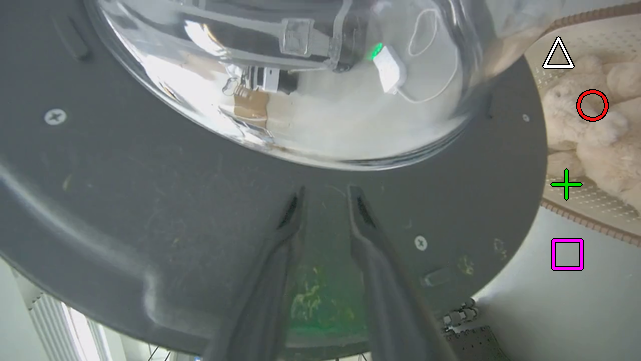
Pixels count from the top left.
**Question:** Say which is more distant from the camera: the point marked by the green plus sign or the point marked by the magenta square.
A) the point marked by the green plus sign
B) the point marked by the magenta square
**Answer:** B

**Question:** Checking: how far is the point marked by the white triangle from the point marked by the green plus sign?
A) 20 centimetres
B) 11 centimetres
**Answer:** A

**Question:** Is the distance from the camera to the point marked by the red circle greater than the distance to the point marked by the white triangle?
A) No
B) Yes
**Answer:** A

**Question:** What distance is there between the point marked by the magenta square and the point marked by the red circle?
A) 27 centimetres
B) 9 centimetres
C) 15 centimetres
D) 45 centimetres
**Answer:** A

